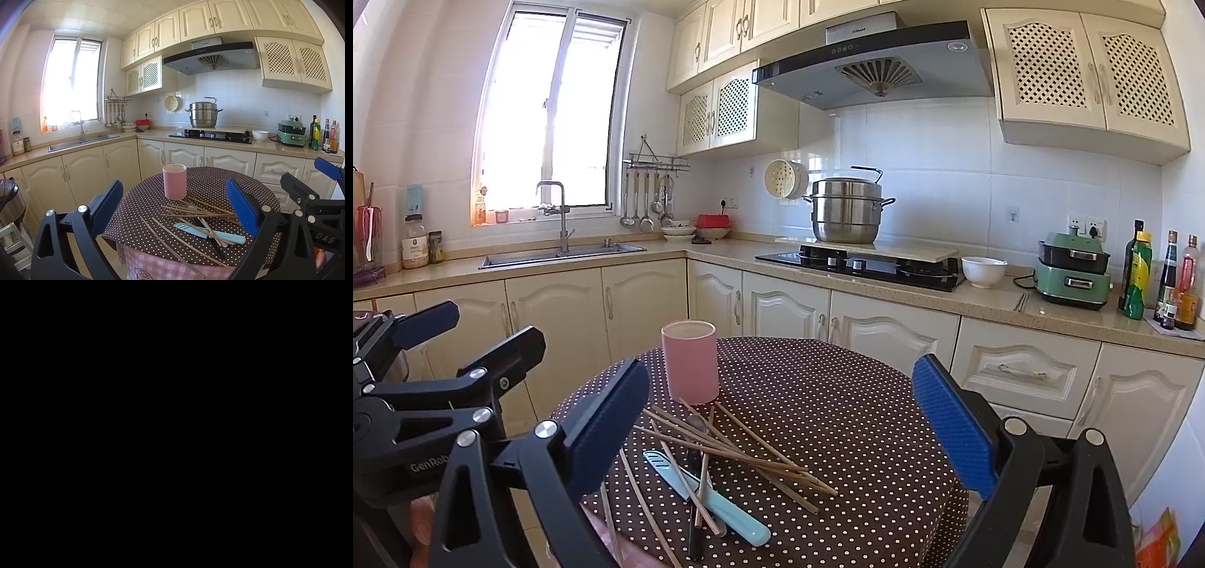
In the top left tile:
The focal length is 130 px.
Of the pink cup at (175,182) and the metal spoon at (191,207), which one is farther from the camera?
The pink cup

Depth to the light blue knife at (230,237), please.
22.9 centimeters

Find the distance between the steel pot at (204,115) and the camera.
120.1 centimeters

From this photo, how wide is the pink cup at (175,182)?
8.0 centimeters

